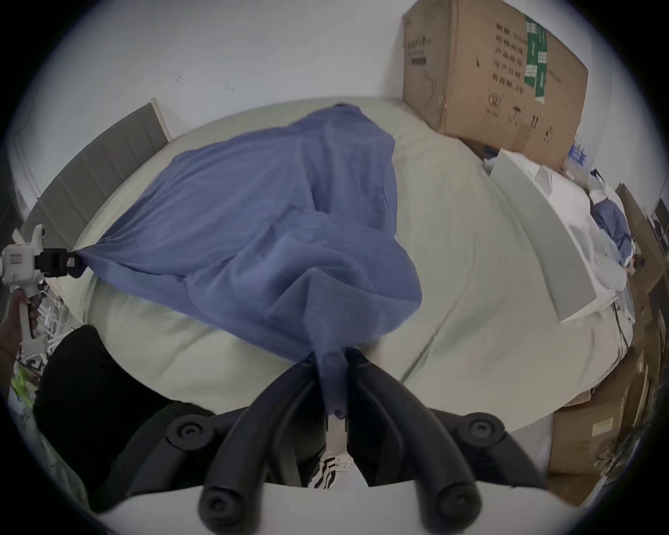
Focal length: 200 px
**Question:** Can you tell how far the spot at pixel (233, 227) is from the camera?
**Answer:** 188 mm

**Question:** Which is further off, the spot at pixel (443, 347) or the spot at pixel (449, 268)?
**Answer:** the spot at pixel (449, 268)

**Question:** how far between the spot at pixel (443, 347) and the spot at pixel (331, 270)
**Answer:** 108 mm

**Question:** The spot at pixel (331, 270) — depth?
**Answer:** 144 mm

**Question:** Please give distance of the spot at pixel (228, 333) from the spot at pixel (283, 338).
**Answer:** 52 mm

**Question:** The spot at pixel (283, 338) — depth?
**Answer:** 143 mm

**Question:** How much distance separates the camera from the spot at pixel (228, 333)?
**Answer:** 148 mm

